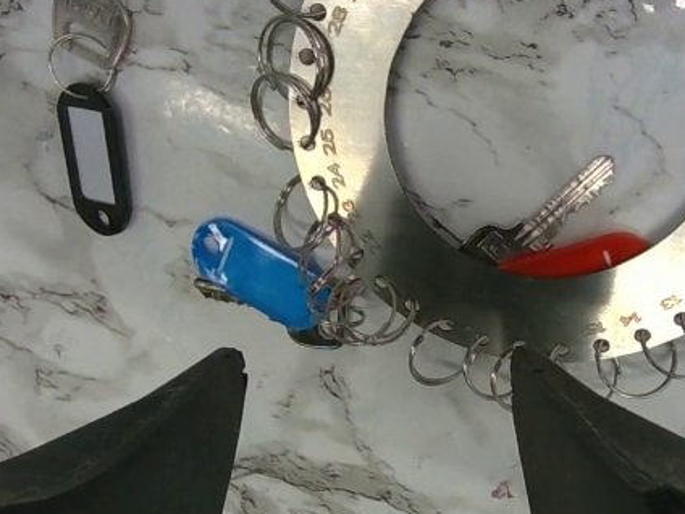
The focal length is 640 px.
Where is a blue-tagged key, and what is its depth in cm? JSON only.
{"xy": [243, 267], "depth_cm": 20.0}
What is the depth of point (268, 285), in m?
0.199
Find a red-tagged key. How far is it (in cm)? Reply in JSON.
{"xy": [587, 257], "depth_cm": 17.4}
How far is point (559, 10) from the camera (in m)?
0.155
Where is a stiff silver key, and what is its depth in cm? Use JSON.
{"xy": [495, 243], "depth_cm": 17.9}
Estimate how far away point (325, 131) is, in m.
0.174
